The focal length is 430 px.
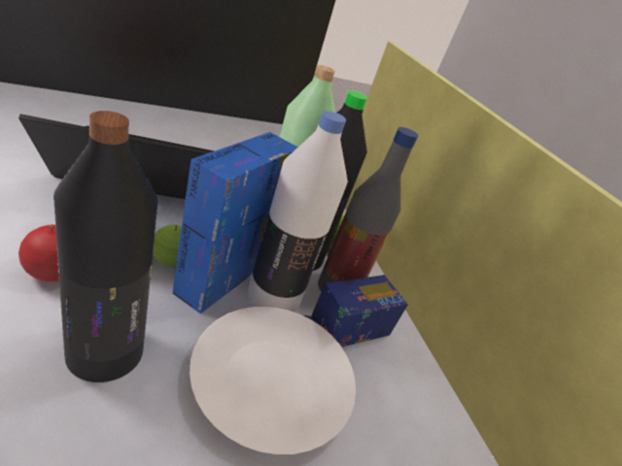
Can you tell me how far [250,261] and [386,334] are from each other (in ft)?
0.810

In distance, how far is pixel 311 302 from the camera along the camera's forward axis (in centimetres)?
70.4

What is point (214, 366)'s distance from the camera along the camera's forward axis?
0.546 metres

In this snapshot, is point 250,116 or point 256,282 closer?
point 256,282

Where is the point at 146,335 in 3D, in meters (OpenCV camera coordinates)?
(-0.218, 0.135, 0.565)

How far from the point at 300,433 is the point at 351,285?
0.224m

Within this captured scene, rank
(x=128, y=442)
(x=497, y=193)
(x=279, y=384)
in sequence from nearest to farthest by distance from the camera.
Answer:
(x=128, y=442) < (x=279, y=384) < (x=497, y=193)

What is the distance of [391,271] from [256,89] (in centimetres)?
62.1

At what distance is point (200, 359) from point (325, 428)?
0.572 feet

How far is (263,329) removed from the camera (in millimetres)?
617

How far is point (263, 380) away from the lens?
1.830 feet

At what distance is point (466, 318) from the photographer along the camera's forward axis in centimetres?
90.6

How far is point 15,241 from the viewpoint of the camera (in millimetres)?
628

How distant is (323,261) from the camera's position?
780 millimetres

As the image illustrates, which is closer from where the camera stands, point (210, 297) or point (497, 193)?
point (210, 297)

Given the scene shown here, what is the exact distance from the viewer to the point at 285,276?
2.004 feet

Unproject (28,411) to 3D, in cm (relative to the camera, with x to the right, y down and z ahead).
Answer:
(-29.8, 18.8, 45.2)
